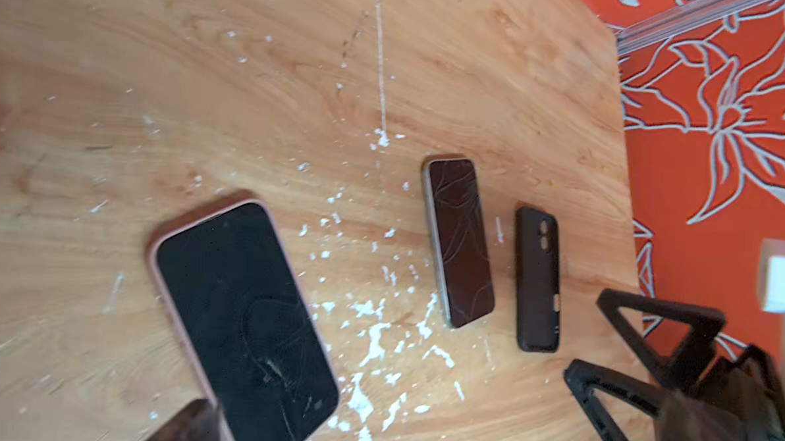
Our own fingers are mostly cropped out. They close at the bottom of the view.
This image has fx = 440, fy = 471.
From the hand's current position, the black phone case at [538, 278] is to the right.
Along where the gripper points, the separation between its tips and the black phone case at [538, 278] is 0.347 metres.
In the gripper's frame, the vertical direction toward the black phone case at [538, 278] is down.
